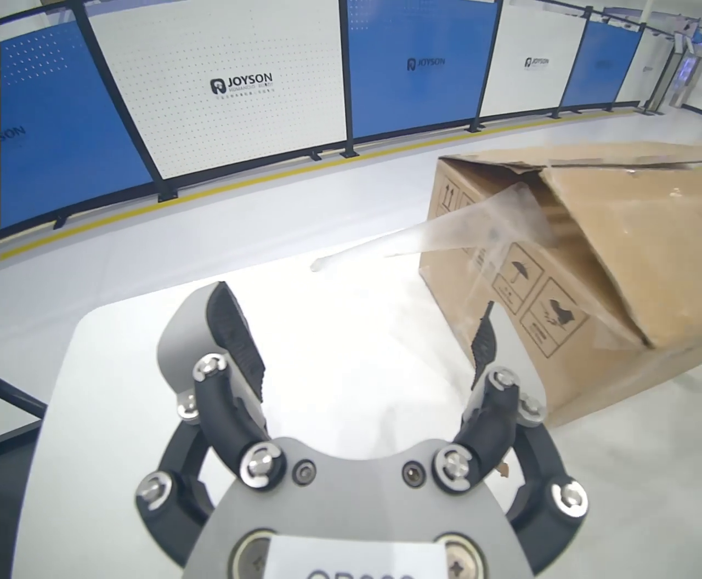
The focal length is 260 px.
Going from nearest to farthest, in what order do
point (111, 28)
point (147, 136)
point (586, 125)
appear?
point (111, 28), point (147, 136), point (586, 125)

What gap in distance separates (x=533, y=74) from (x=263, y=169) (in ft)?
9.105

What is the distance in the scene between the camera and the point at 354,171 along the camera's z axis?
6.652ft

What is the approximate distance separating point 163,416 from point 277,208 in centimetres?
162.4

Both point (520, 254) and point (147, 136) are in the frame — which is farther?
point (147, 136)

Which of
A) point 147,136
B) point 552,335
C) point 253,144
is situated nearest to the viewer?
point 552,335

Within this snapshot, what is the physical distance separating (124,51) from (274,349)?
81.35 inches

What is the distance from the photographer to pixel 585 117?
291.6cm

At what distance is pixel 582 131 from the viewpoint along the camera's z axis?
2500 millimetres

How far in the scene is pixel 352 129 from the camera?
217.3cm

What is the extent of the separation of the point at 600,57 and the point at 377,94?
2746 mm

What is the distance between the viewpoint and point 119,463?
0.747 ft

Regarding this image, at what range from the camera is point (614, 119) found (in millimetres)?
2887

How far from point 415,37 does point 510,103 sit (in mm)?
1323

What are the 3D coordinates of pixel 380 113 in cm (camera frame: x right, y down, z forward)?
(20.9, -148.9, 217.9)

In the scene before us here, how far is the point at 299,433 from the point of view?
245mm

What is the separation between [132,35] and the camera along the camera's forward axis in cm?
126.0

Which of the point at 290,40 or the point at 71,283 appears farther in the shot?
the point at 290,40

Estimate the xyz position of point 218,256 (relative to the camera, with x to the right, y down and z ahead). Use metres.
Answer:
(-0.746, -0.180, 1.403)

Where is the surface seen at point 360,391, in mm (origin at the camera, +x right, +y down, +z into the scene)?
(5, 106, 270)

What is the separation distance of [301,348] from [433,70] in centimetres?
268.8

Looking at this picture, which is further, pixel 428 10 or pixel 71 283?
pixel 428 10

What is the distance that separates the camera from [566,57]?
237.2 centimetres
